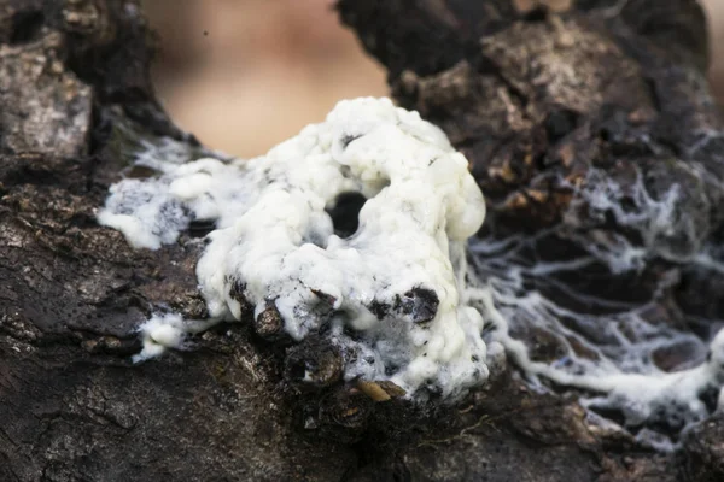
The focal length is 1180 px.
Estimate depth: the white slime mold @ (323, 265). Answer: approx. 14.6 centimetres
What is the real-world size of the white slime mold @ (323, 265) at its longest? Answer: approx. 5.0 centimetres
